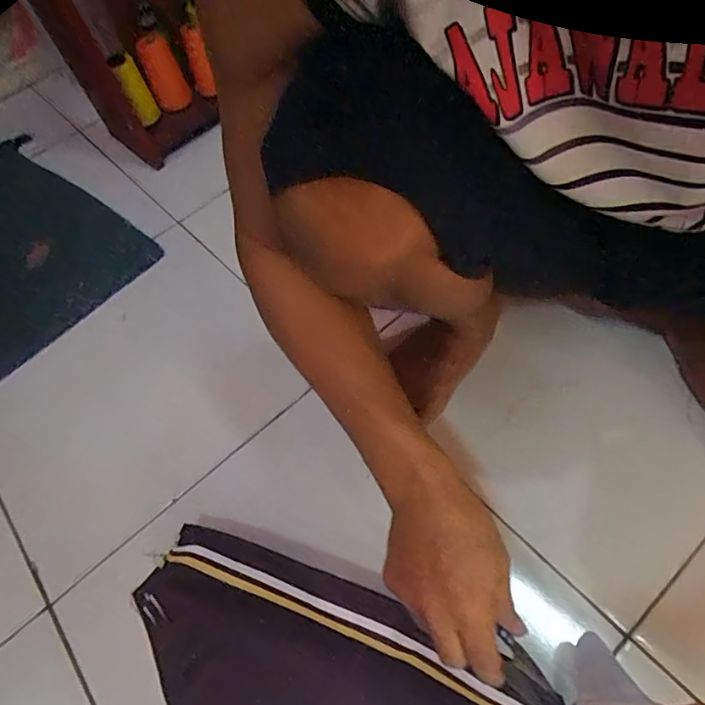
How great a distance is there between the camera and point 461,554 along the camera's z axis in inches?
13.25

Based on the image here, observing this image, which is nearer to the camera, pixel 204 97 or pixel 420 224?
pixel 420 224

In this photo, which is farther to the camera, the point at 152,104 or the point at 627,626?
the point at 152,104

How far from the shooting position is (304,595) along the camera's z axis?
499 mm

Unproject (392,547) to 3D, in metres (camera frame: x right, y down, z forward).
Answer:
(0.028, 0.137, 0.365)

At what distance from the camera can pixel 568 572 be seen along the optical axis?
19.17 inches

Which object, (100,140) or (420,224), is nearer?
(420,224)

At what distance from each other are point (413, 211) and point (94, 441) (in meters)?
0.60

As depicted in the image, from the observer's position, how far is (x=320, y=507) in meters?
0.58

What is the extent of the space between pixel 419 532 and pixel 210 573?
28.2 centimetres

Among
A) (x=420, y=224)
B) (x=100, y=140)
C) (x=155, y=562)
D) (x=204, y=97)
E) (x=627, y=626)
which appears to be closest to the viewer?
(x=420, y=224)

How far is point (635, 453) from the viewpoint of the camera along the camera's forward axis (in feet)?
1.77

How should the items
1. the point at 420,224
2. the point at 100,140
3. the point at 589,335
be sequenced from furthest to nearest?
the point at 100,140, the point at 589,335, the point at 420,224

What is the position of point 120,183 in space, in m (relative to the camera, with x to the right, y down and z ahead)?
(-0.454, -0.331, 1.022)

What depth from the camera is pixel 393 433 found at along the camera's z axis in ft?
1.20

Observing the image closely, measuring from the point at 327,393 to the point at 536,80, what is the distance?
244 millimetres

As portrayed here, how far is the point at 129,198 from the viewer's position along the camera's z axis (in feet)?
3.29

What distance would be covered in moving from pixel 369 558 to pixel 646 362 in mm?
379

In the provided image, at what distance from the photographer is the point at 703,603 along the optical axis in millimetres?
469

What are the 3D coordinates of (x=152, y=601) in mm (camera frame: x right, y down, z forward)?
(-204, 254, 532)

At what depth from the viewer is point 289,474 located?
23.69 inches

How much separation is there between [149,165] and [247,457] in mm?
569

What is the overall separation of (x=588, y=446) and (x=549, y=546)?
0.12m
